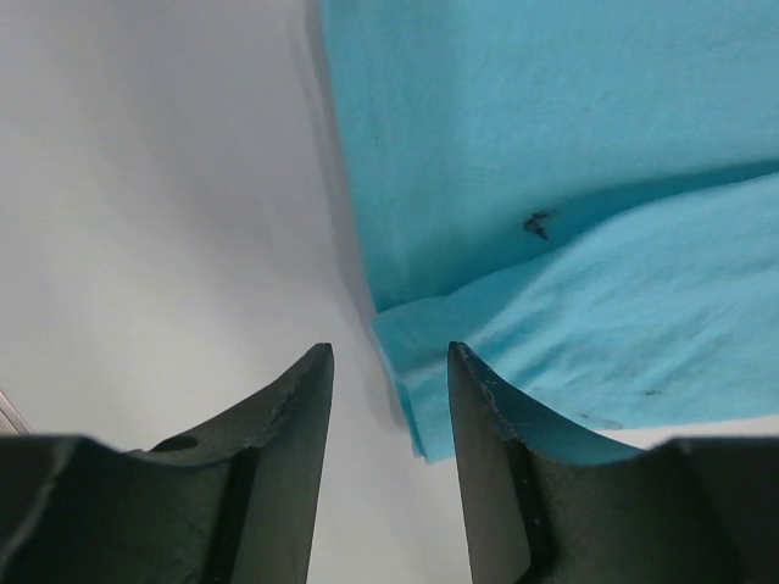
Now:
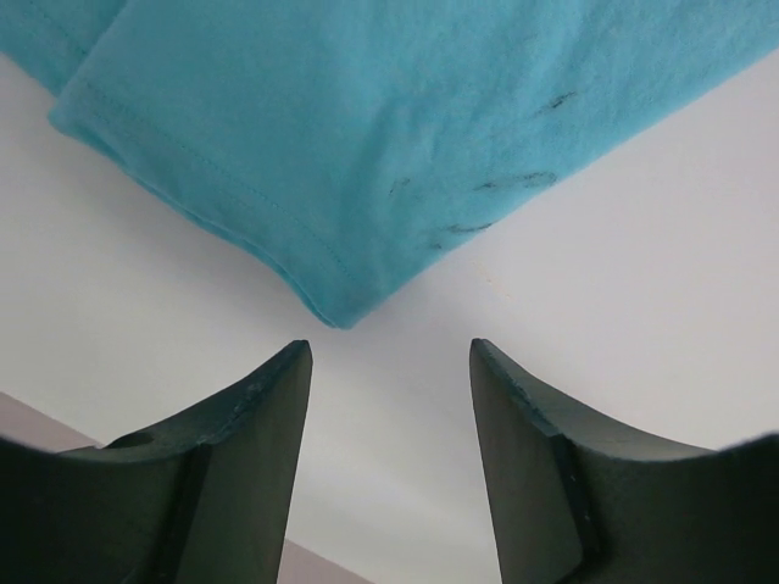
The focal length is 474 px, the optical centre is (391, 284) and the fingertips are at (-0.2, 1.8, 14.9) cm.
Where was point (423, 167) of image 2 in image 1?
[555, 388]
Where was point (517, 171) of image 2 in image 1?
[606, 417]
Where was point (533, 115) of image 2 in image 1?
[634, 393]
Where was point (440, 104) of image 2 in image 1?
[592, 361]
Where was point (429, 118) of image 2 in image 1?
[581, 367]
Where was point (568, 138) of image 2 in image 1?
[643, 413]
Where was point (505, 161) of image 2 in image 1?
[603, 409]
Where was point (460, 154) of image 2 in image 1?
[583, 393]
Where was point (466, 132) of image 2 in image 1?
[596, 384]
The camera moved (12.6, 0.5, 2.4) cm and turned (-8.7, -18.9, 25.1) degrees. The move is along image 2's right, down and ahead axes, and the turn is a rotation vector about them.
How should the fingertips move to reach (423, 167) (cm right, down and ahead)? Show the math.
Same point in image 1: (555, 388)
Lens distortion: small
With the camera's turn undone = (555, 388) rotated by (8.7, 18.9, -25.1) degrees = (773, 197)
Parallax in x = 773 - 423 = 350 px
Pixels from centre = 773 - 391 = 382 px
Depth = (focal length * move right - pixels from centre * move ahead) / parallax = (474 * 12.6 - 382 * 2.4) / 350 = (5972.4 - 916.8) / 350 = 5055.6 / 350 = 14.4 cm
Right of the camera = (x - centre x) * depth / focal length = (423 - 391) * 14.4 / 474 = 1.0 cm
Down from the camera = (y - centre y) * depth / focal length = (167 - 284) * 14.4 / 474 = -3.6 cm
From the fingertips = (right, down, depth) - fingertips = (1.0, -3.6, 14.4) - (-0.2, 1.8, 14.9) = (1.2, -5.4, -0.5) cm
Between the fingers? no
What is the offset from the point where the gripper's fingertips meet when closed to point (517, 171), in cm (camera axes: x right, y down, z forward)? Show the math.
Same point in image 1: (606, 417)
Lens distortion: small
With the camera's turn undone = (606, 417) rotated by (8.7, 18.9, -25.1) degrees = (859, 201)
Parallax in x = 859 - 517 = 342 px
Pixels from centre = 859 - 391 = 468 px
Depth = (focal length * move right - pixels from centre * move ahead) / parallax = (474 * 12.6 - 468 * 2.4) / 342 = (5972.4 - 1123.2) / 342 = 4849.2 / 342 = 14.2 cm
Right of the camera = (x - centre x) * depth / focal length = (517 - 391) * 14.2 / 474 = 3.8 cm
Down from the camera = (y - centre y) * depth / focal length = (171 - 284) * 14.2 / 474 = -3.4 cm
From the fingertips = (right, down, depth) - fingertips = (3.8, -3.4, 14.2) - (-0.2, 1.8, 14.9) = (4.0, -5.2, -0.7) cm
Between the fingers? no
